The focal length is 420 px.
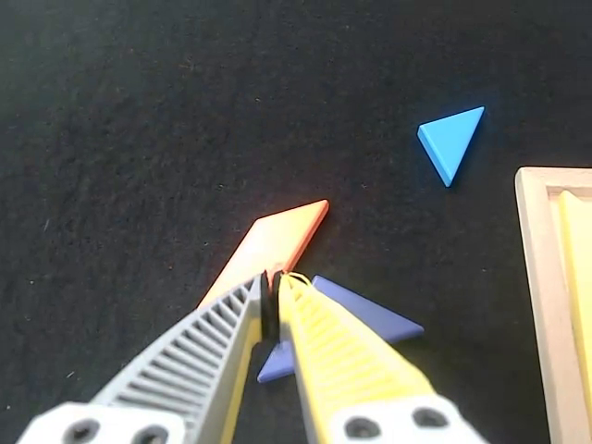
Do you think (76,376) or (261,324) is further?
(76,376)

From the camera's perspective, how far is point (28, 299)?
0.207m

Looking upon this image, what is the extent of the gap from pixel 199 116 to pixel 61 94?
0.318ft

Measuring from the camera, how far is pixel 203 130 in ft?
0.770

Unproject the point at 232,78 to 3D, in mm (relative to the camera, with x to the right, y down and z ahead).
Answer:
(-32, -83, 250)

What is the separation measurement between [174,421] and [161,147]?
18.3cm

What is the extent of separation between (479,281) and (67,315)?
0.186 m

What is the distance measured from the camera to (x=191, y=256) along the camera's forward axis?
20.1cm

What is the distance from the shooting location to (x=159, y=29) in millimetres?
281

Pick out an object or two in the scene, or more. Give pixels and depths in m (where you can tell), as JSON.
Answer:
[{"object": "orange parallelogram", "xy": [277, 242], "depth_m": 0.190}, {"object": "dark blue triangle", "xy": [365, 315]}]

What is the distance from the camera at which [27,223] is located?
0.744ft

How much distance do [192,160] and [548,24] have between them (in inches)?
8.32

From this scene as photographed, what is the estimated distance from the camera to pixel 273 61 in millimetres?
252

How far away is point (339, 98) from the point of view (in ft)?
0.759

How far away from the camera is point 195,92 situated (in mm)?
249

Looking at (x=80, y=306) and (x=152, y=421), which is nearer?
(x=152, y=421)

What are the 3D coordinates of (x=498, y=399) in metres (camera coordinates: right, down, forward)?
(0.078, 0.067, 0.155)

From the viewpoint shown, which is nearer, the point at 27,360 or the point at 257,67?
the point at 27,360
